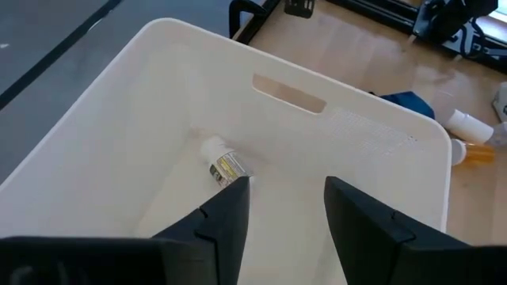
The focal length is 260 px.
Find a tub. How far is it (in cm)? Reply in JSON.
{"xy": [372, 142], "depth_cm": 28.3}
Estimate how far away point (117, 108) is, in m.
0.251
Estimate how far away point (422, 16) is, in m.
0.585
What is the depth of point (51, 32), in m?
1.537
